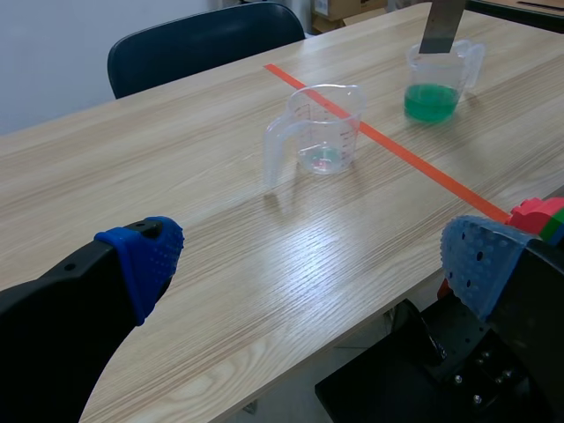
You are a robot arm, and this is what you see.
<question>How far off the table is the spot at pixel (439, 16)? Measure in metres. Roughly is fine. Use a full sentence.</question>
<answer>The spot at pixel (439, 16) is 0.13 m above the table.</answer>
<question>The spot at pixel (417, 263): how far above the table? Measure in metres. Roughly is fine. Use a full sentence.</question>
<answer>The spot at pixel (417, 263) is 0.00 m above the table.</answer>
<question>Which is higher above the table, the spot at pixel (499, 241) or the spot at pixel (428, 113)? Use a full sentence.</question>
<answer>Of the spot at pixel (499, 241) and the spot at pixel (428, 113), the spot at pixel (499, 241) is higher.</answer>
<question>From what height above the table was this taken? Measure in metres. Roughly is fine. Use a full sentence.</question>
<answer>The camera is 0.29 m above the table.</answer>
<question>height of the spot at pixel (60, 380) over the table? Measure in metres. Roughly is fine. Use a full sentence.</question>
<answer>The spot at pixel (60, 380) is 0.22 m above the table.</answer>
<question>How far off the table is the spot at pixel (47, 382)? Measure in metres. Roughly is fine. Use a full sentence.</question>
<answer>The spot at pixel (47, 382) is 0.22 m above the table.</answer>
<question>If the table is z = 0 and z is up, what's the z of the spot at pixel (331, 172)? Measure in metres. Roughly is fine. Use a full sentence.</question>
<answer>Measured up from the table, the spot at pixel (331, 172) is at 0.00 m.</answer>
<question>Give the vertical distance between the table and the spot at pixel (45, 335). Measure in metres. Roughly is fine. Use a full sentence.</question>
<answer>The spot at pixel (45, 335) is 0.23 m above the table.</answer>
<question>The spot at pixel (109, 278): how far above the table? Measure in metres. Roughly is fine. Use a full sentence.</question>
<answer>Measured up from the table, the spot at pixel (109, 278) is at 0.22 m.</answer>
